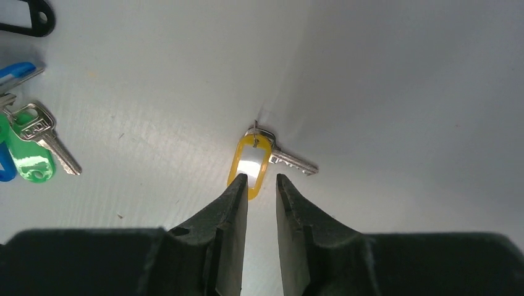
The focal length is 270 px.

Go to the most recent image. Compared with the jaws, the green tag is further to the left in the image.
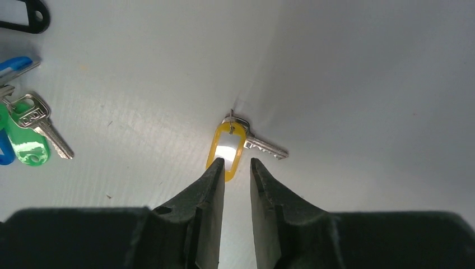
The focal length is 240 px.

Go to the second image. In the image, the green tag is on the left.
